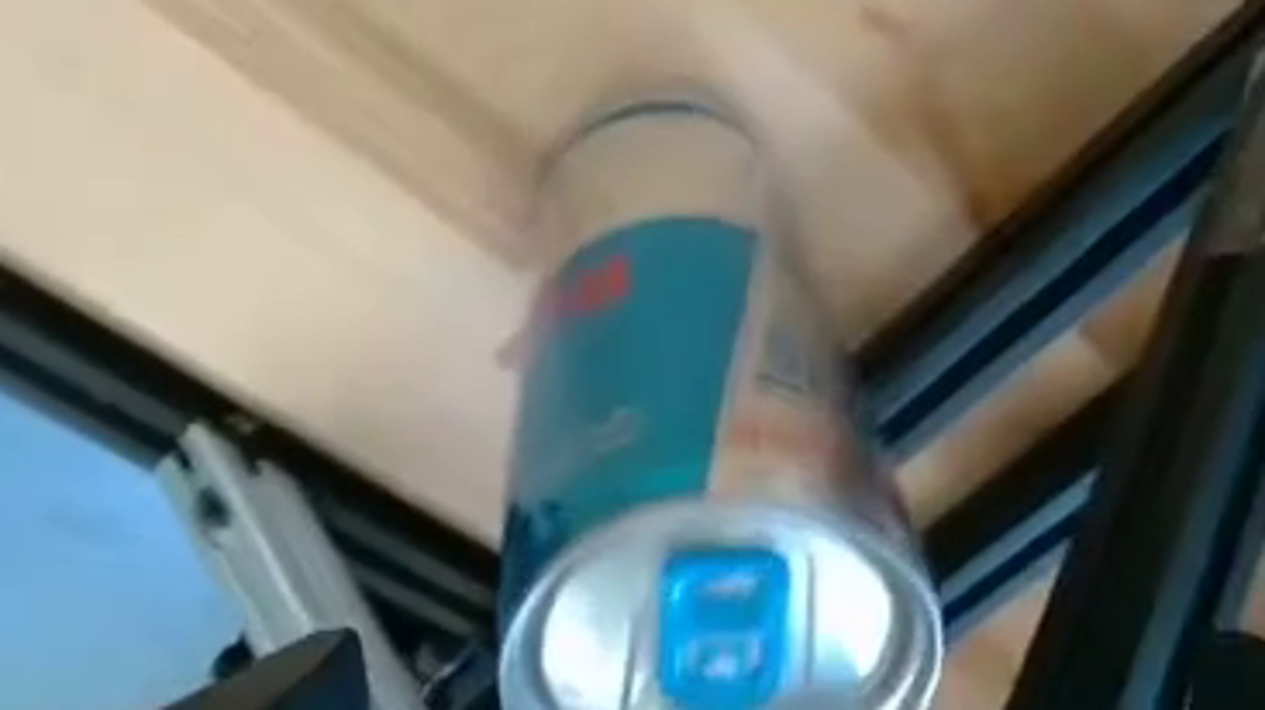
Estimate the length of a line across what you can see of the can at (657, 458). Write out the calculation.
Real size: about 4.6 cm
Endpoints: (515, 458), (877, 458)
Size in the image = 877 - 515 = 362 px
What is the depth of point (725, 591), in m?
0.129
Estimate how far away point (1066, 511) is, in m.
0.272
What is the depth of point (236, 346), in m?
0.263
